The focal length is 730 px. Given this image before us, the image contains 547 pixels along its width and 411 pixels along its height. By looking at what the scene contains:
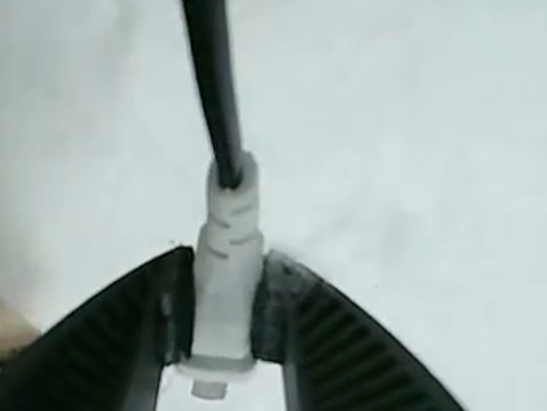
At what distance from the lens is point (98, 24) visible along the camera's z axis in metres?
0.172

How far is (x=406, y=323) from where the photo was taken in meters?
0.218

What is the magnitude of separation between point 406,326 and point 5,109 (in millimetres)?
128

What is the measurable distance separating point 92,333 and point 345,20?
0.097 metres

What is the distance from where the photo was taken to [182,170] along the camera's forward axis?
19.3 cm

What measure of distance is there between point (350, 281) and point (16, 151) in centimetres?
9.9

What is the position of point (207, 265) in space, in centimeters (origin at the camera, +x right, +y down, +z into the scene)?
(-1.1, 1.0, 12.4)

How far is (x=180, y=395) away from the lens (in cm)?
23.9

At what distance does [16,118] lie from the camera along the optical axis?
0.186m

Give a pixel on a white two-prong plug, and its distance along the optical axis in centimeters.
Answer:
(223, 272), 12.3 centimeters

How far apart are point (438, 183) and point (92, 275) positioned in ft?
0.335

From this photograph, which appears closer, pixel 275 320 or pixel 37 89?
pixel 275 320

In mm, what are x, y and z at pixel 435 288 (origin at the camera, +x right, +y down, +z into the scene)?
(46, 23, 210)

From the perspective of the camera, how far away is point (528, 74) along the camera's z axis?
174mm

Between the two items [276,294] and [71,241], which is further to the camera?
[71,241]

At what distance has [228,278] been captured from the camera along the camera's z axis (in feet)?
0.407

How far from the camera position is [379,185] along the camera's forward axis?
19.3 cm

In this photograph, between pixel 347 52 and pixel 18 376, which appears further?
pixel 347 52
